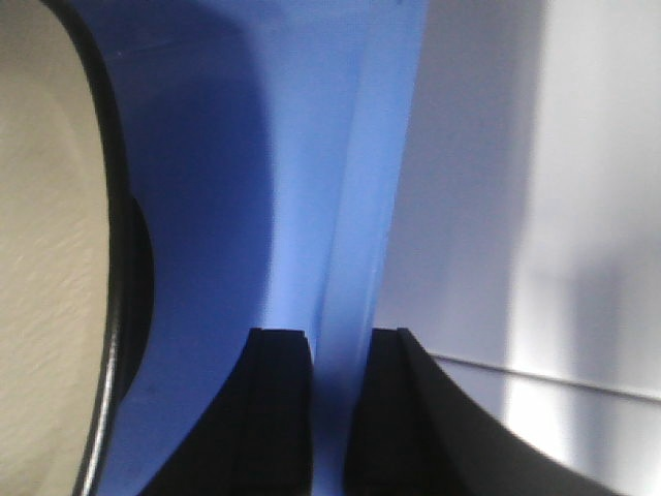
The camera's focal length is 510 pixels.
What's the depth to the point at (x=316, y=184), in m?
0.190
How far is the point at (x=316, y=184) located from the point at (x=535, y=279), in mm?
86
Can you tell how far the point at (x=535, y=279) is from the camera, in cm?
18.4
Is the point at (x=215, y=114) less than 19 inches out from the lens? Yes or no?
Yes
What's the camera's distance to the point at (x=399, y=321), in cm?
21.9
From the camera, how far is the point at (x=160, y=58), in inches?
9.1
